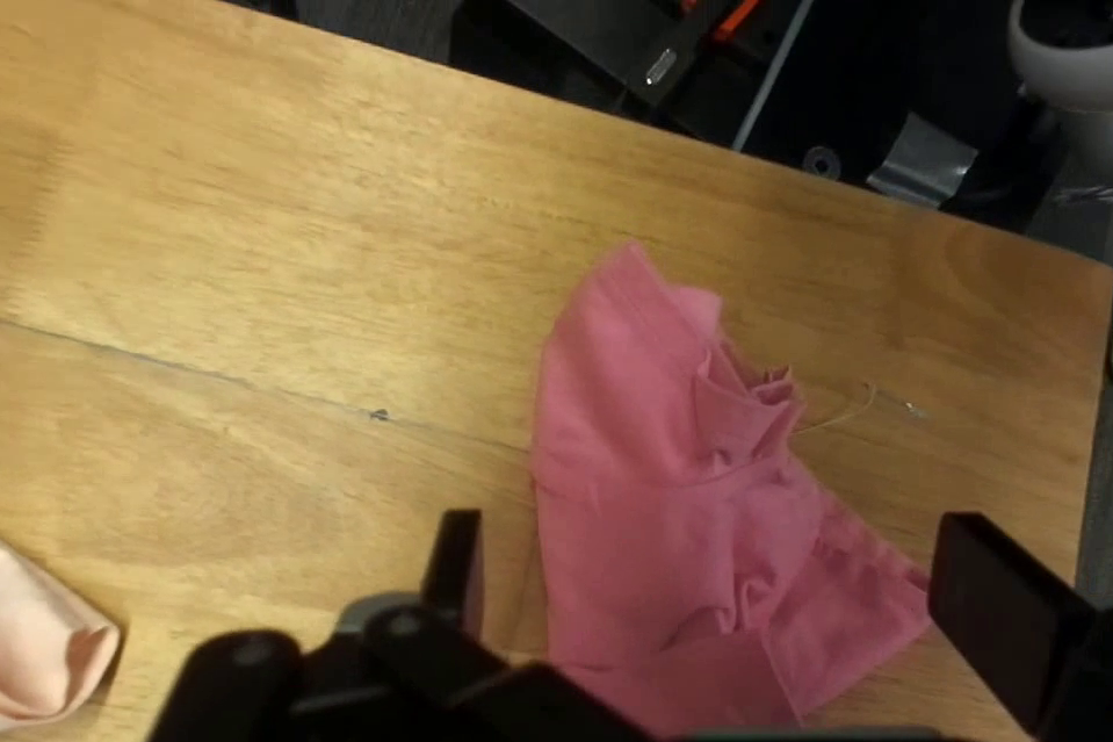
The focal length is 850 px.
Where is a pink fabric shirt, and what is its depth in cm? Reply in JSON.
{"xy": [736, 599], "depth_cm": 28.3}
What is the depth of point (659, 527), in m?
0.28
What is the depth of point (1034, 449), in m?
0.36
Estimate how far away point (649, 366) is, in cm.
27.8
